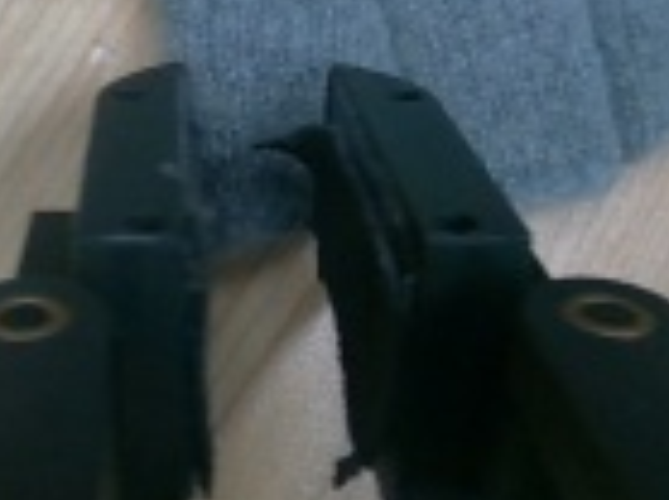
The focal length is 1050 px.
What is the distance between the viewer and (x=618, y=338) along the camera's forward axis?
7.5cm

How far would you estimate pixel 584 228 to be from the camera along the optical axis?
0.123 m

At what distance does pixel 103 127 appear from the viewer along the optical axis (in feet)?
0.284

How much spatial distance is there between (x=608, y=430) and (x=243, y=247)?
0.048 m

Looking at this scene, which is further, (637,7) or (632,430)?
(637,7)

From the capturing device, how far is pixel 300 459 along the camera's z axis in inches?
4.43

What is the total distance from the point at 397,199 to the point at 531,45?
0.041 m

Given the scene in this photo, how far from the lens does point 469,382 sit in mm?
81

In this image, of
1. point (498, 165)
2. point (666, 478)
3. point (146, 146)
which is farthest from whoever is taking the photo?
point (498, 165)

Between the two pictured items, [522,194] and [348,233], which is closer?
[348,233]

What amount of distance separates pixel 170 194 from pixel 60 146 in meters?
0.032

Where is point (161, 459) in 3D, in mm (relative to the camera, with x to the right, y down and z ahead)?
(-13, 16, 81)

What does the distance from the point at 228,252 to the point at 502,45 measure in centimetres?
3.7

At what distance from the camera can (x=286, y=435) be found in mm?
112

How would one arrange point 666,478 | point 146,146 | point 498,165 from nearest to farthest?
point 666,478 < point 146,146 < point 498,165

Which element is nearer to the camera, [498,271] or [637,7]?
[498,271]

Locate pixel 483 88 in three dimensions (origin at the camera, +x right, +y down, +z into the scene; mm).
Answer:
(15, -17, 114)

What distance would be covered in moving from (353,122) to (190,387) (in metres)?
0.027

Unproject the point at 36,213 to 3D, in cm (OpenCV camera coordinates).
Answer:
(-3.0, -0.4, 10.1)

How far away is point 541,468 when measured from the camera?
0.075 meters

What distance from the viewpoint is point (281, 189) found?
0.100 metres

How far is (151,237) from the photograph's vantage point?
0.073m

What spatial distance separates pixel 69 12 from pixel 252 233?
0.098 ft
